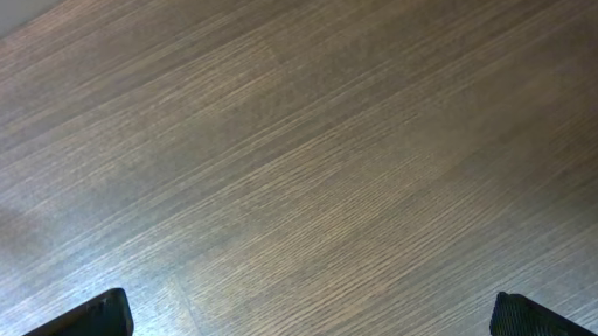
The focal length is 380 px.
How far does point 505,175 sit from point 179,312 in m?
0.285

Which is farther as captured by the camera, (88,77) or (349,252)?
(88,77)

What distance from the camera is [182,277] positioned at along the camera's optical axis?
313 mm

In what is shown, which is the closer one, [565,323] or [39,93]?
[565,323]

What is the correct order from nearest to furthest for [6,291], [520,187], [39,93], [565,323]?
1. [565,323]
2. [520,187]
3. [6,291]
4. [39,93]

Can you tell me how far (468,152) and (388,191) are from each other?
0.074m

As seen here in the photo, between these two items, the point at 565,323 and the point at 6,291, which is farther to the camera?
the point at 6,291

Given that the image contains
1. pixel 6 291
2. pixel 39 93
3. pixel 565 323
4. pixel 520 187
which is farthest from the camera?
pixel 39 93

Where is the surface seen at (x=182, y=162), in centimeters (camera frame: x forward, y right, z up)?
(33.1, -9.9, 0.4)

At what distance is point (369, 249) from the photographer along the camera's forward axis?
299 millimetres

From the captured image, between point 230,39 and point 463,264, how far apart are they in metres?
0.277

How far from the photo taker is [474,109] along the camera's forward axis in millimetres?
310

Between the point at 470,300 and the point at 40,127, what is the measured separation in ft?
1.299

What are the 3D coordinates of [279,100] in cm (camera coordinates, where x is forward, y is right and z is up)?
(33.1, -1.6, 5.8)

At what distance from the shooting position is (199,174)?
32.7cm

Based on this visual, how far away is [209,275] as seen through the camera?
1.017ft

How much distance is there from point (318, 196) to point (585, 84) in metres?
0.244

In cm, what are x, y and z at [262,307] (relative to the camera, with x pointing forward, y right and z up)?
(30.1, -2.8, -11.0)

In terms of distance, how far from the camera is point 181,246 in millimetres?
317

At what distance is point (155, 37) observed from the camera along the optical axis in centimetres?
35.7

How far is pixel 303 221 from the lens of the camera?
1.015 feet

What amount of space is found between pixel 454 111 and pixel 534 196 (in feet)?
0.306

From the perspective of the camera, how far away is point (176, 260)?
31.5 cm
